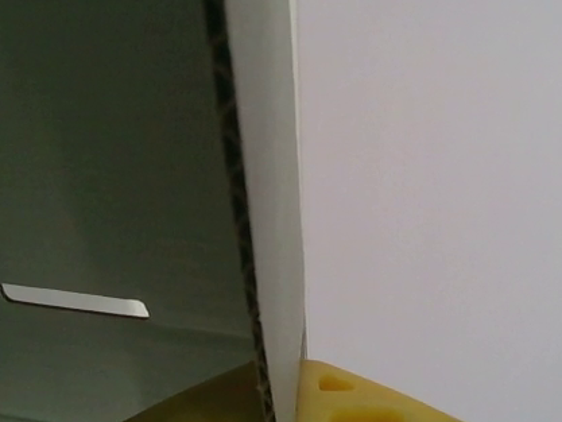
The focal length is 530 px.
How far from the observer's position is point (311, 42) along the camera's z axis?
1.445 ft

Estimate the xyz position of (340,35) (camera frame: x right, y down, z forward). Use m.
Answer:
(0.050, -0.147, 0.434)

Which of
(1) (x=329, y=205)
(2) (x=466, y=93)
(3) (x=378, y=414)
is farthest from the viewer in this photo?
(1) (x=329, y=205)

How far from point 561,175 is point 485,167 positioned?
2.32 inches

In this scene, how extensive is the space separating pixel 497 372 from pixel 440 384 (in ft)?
0.190

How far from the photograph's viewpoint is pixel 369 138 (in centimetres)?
46.2

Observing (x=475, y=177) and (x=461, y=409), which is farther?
(x=461, y=409)

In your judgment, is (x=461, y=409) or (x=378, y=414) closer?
(x=378, y=414)

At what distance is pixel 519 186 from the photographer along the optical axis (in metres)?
0.443

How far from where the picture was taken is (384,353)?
1.782ft

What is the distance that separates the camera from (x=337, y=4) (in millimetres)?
424

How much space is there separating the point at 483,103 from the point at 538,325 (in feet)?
0.710

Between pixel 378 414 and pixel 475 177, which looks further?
pixel 475 177

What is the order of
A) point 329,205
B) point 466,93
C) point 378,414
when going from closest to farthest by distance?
point 378,414 → point 466,93 → point 329,205

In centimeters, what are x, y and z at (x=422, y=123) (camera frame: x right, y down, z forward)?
(12.0, -7.4, 44.4)

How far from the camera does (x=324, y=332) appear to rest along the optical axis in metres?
0.552

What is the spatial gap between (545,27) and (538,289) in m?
0.227

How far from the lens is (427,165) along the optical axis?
0.457 meters

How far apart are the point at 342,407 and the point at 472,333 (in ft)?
1.569

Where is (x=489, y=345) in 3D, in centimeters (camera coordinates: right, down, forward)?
(20.0, 12.9, 51.1)

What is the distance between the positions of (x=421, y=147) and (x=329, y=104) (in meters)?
0.088

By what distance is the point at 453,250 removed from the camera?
0.482 meters

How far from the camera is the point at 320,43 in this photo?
1.443 ft
